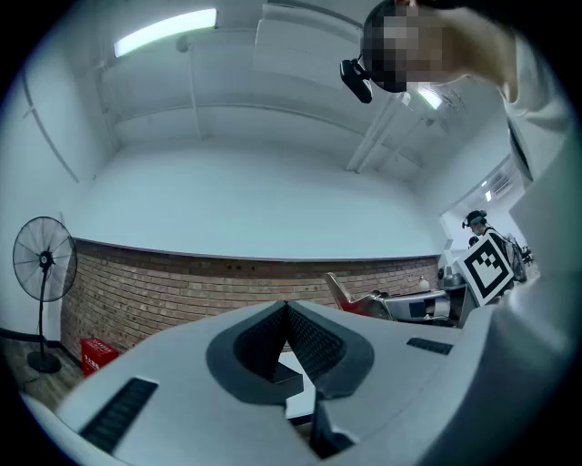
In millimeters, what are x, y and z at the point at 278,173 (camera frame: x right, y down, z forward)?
(-139, -705, 1542)

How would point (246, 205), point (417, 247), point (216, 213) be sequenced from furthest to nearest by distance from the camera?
point (417, 247), point (246, 205), point (216, 213)

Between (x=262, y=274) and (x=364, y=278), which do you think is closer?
(x=262, y=274)

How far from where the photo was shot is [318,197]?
1511mm

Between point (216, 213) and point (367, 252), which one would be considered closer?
point (216, 213)

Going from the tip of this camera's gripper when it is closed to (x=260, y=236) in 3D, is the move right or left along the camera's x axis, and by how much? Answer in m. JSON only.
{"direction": "left", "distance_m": 0.258}

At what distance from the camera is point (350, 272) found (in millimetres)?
1312

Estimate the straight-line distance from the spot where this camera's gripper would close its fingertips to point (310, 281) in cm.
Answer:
115.0

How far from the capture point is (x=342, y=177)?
1.82 m

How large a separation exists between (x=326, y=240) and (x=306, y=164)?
1141 mm

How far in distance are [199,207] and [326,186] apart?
56.11 inches

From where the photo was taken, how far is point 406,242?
1567 mm

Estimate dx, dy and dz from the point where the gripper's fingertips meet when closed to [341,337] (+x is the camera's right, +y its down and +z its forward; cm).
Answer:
(1.8, 0.0, -5.3)

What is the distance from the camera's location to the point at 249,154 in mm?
1607

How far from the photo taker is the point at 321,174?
173.2 centimetres

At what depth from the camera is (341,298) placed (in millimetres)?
202

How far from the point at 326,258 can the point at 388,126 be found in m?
1.98

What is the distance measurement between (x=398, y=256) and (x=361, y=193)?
0.97m

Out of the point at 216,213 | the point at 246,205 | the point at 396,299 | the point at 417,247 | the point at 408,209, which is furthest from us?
the point at 408,209

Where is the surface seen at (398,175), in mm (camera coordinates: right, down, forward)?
(2363, -1261, 2408)

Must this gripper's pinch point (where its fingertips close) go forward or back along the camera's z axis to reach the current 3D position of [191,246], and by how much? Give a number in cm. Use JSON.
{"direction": "forward", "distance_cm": 83.4}

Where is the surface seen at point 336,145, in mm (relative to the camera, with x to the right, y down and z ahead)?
(729, -1407, 1919)

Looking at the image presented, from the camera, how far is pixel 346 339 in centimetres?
5.5

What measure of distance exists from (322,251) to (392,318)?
1067 mm

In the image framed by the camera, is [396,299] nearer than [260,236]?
Yes

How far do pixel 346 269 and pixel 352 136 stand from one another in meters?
1.98

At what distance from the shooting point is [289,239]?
3.852ft
